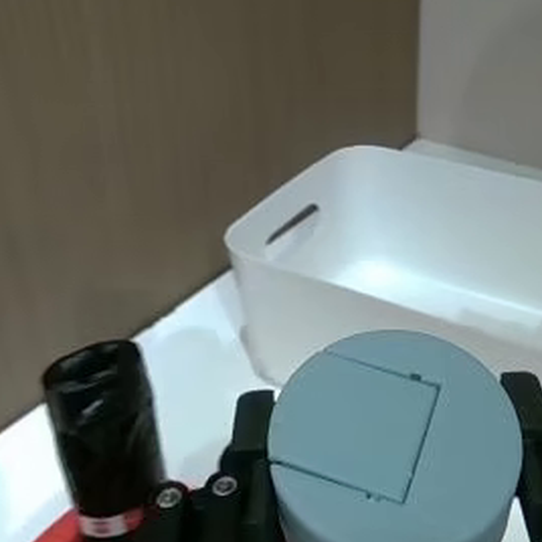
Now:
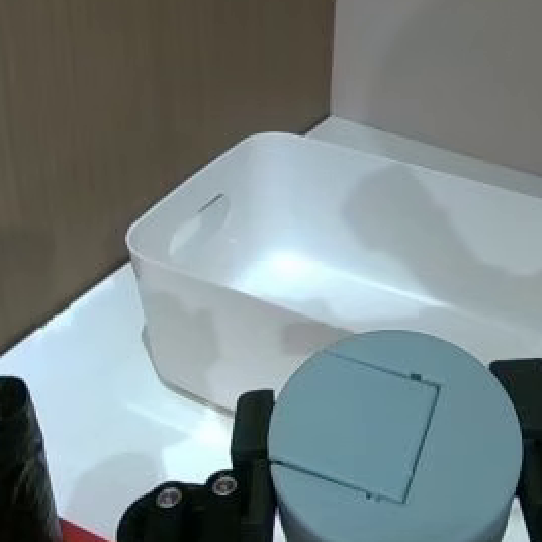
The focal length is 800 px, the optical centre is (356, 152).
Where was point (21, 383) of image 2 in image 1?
[134, 346]
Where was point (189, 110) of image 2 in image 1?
[283, 128]
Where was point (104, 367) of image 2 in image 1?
[206, 362]
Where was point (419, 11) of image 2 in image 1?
[501, 32]
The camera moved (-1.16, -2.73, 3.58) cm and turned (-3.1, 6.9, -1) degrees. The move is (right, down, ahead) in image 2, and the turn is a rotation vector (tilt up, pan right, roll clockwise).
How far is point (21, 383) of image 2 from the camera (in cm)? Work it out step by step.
Same point in image 1: (134, 346)
Lens distortion: small
Without the rotation = (134, 346) rotated by (3.1, -6.9, 1) degrees = (26, 303)
Disparity in y = 303 - 383 = -80 px
Pixels from centre = 303 - 152 = 151 px
Depth = (focal length * move down - pixels from centre * move ahead) / disparity = (800 * (-2.73) - 151 * 3.58) / (-80) = (-2184 - 540.58) / (-80) = -2724.58 / (-80) = 34.1 cm
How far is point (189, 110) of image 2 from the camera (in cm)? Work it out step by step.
Same point in image 1: (283, 128)
Lens distortion: small
Without the rotation = (283, 128) rotated by (3.1, -6.9, 1) degrees = (185, 82)
Disparity in y = 82 - 110 = -28 px
Pixels from centre = 82 - 152 = -70 px
Depth = (focal length * move down - pixels from centre * move ahead) / disparity = (800 * (-2.73) - (-70) * 3.58) / (-28) = (-2184 - (-250.6)) / (-28) = -1933.4 / (-28) = 69.0 cm
